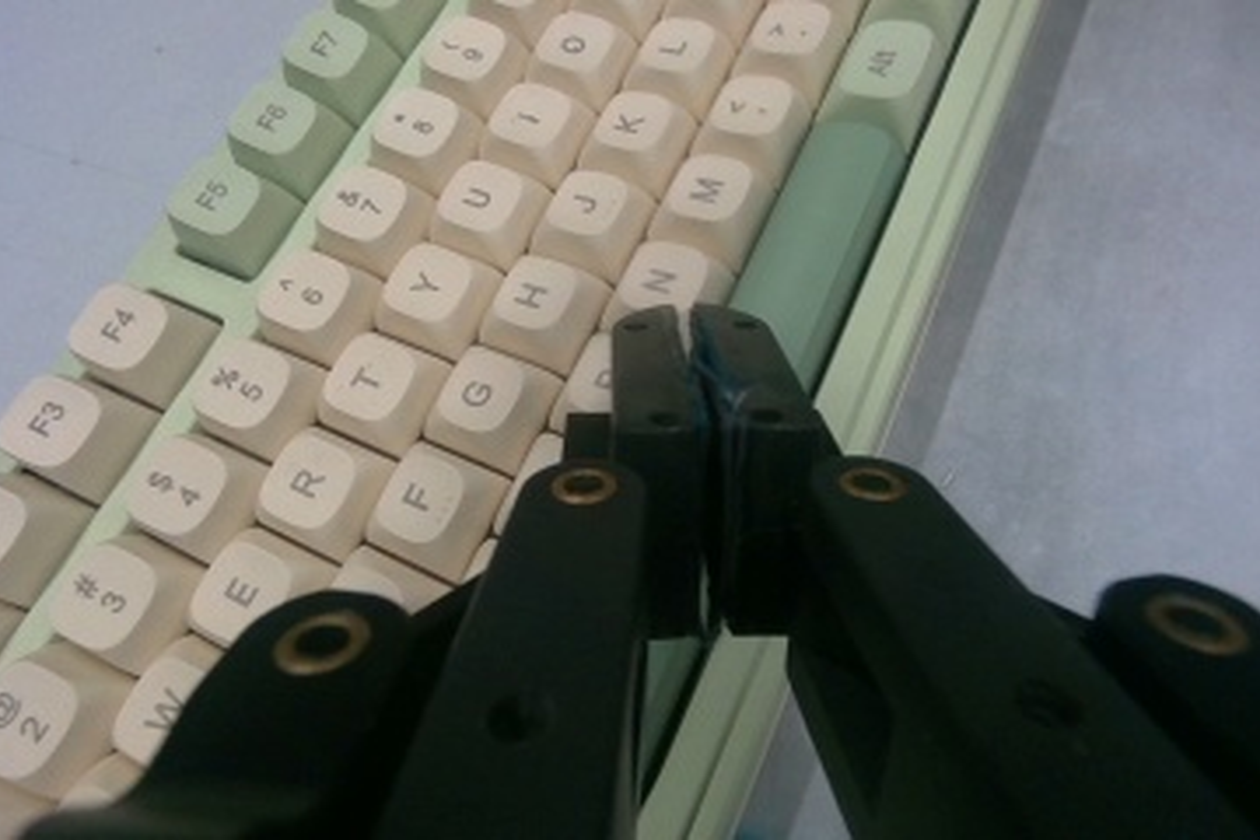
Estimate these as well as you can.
[INFO] camera depth of the key at <68, 428>: 12.4 cm
[INFO] distance from the green spacebar at <820, 232> to the key at <68, 428>: 12.7 cm
[INFO] the keyboard camera distance: 13.6 cm
[INFO] required jaw opening for the key at <68, 428>: 2.0 cm
[INFO] viewer distance to the green spacebar: 12.3 cm
